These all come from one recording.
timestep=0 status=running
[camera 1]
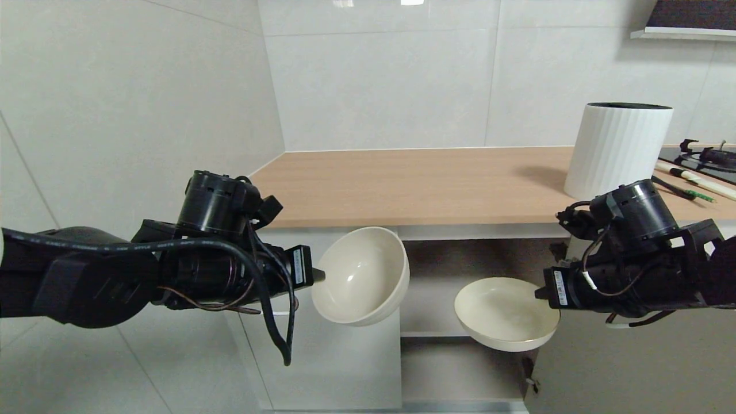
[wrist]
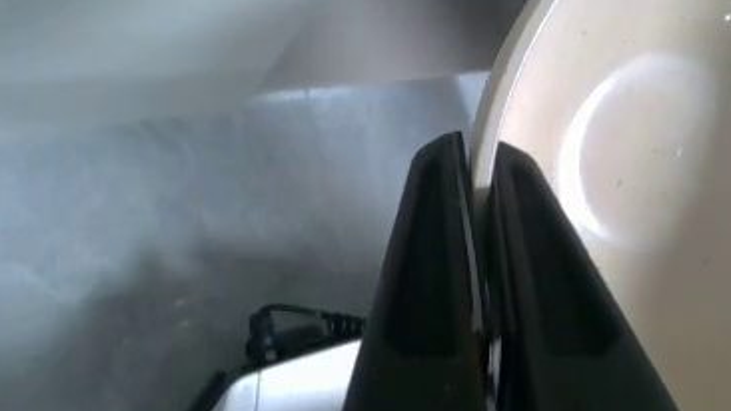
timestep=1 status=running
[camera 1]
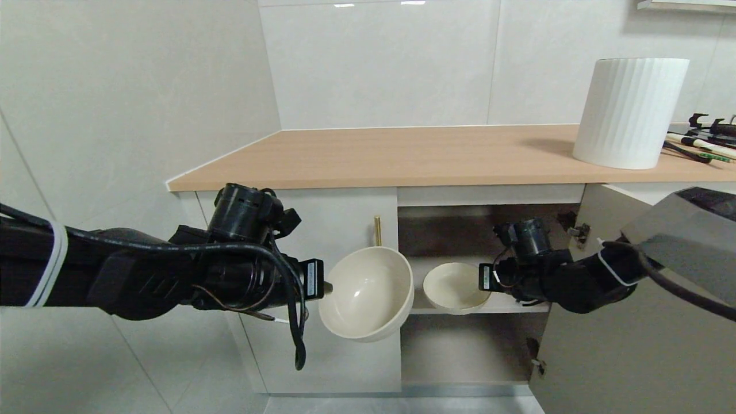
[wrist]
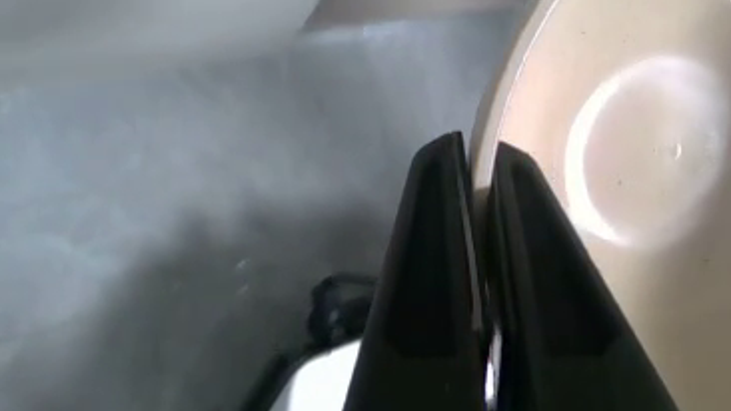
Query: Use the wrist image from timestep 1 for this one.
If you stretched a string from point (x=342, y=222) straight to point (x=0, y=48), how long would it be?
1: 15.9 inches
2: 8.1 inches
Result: 1
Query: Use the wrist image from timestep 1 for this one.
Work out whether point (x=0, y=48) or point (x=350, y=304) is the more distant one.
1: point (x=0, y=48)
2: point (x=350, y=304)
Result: 2
